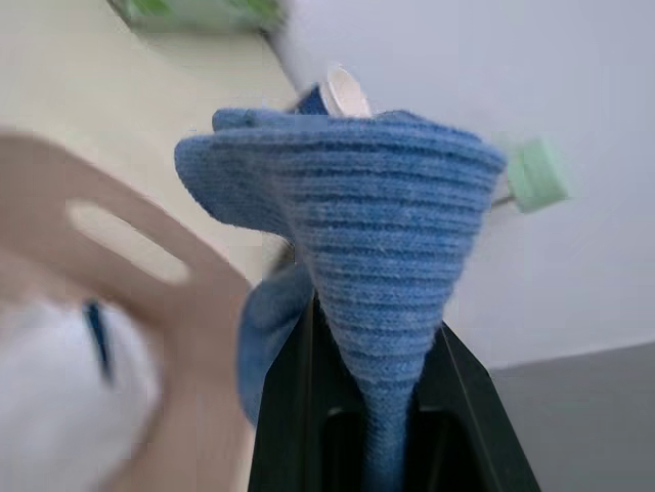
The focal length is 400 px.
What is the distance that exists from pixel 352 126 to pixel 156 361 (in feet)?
0.714

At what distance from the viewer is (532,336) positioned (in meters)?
0.584

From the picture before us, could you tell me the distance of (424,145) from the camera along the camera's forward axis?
0.053m

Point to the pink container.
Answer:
(123, 237)

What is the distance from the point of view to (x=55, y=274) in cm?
20.5

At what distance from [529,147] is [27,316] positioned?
0.437m

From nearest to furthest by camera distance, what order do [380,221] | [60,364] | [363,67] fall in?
[380,221] → [60,364] → [363,67]

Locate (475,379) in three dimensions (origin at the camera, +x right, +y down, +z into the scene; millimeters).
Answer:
(24, 21, 63)

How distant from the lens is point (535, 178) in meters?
0.394

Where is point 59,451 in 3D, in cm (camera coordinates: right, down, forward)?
(-12.5, 9.6, 18.5)

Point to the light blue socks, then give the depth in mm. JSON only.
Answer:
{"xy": [359, 265], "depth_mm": 55}

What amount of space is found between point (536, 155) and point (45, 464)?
445 mm

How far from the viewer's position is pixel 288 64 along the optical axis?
0.558 metres

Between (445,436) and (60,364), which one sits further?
(60,364)

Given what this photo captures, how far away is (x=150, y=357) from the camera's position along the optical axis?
22.6 centimetres

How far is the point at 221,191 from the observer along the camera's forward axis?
0.256ft

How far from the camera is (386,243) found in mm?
54

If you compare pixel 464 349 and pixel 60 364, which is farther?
pixel 60 364

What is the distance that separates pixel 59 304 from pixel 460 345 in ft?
0.680
